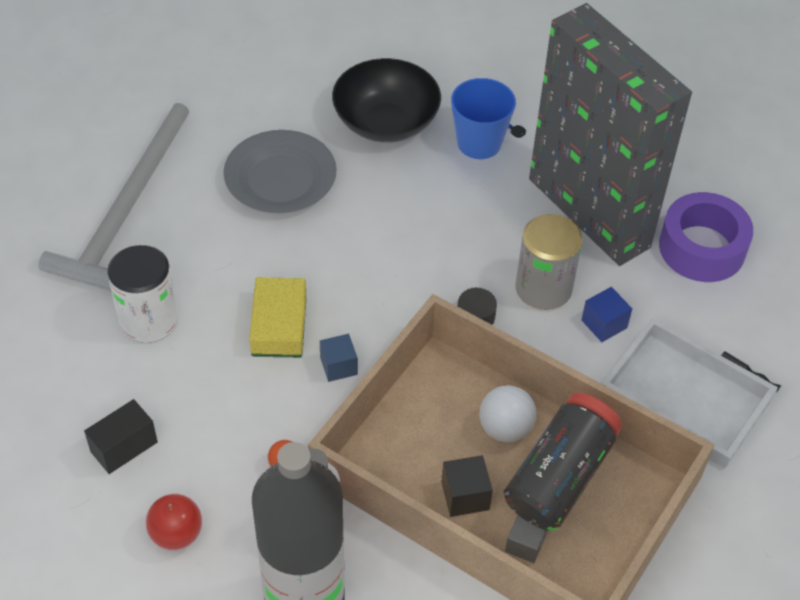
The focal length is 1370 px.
camera range to the cap @ (479, 303) (metres): 1.73
camera range to the surface at (387, 366) (metres): 1.63
the jar @ (563, 461) camera distance (metres): 1.49
the surface at (666, 245) depth from viewpoint (metres): 1.79
lens-to-surface at (586, 197) distance (metres): 1.79
direct distance the cap @ (479, 303)–the jar @ (563, 461) (metres): 0.30
